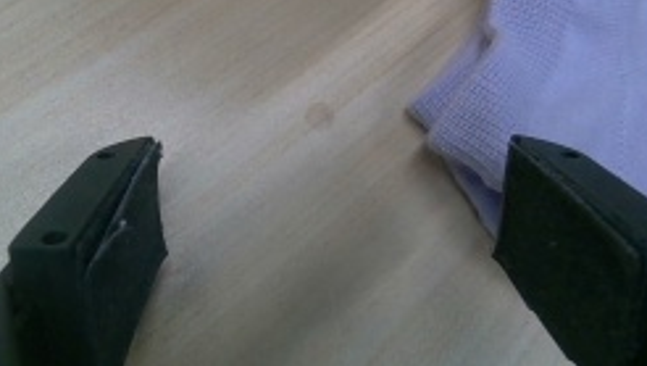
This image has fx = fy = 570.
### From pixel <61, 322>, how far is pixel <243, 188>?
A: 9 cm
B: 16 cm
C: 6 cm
C: 6 cm

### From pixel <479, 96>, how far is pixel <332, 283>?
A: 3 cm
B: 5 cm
B: 5 cm

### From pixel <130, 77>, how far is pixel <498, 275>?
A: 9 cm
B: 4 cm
A: 9 cm

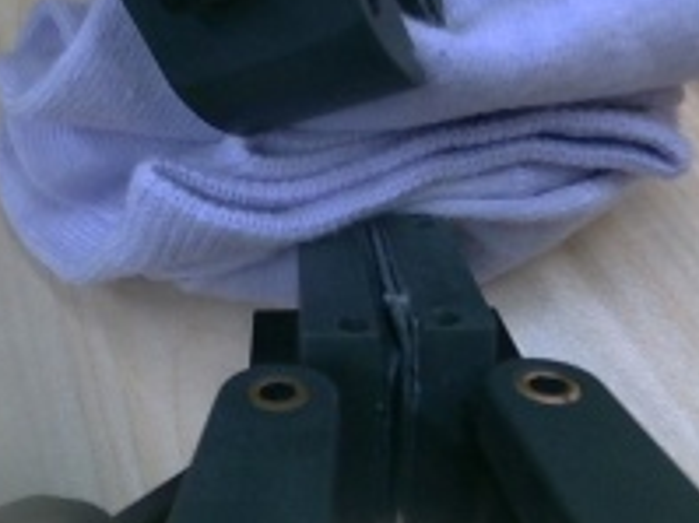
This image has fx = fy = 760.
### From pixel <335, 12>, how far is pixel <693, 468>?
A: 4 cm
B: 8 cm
B: 8 cm

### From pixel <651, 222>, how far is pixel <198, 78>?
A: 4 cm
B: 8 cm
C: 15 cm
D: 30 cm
B: 8 cm

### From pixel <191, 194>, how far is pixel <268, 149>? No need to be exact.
1 cm

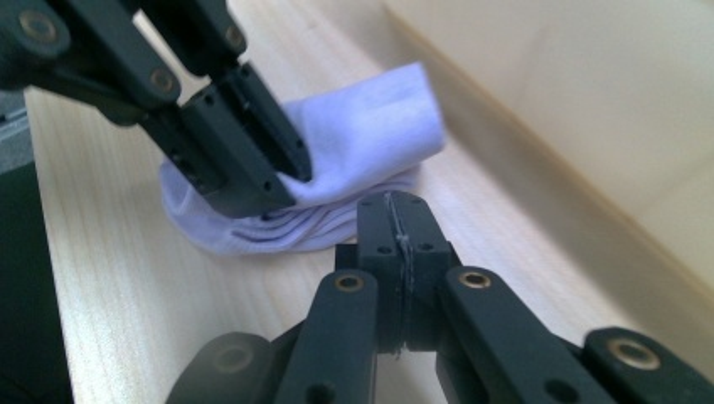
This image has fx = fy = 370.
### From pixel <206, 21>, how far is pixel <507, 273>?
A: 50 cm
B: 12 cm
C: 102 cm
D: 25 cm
B: 12 cm

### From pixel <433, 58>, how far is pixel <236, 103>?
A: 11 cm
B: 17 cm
A: 11 cm

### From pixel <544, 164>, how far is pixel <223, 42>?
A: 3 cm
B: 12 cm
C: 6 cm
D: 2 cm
B: 12 cm

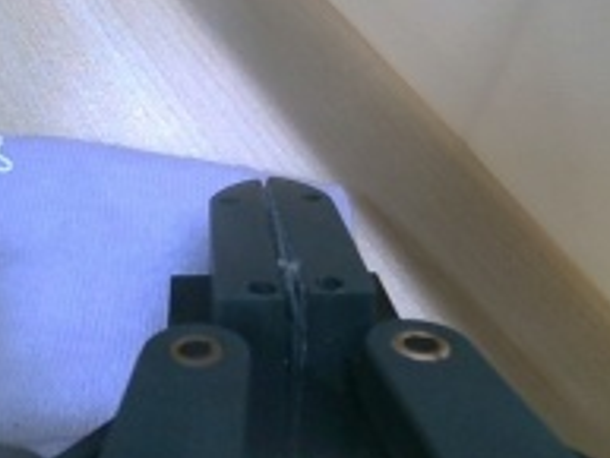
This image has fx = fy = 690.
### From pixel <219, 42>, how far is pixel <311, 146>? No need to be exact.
3 cm

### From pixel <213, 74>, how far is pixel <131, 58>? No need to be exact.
2 cm

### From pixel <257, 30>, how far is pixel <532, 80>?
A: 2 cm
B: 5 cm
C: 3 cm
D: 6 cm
D: 6 cm

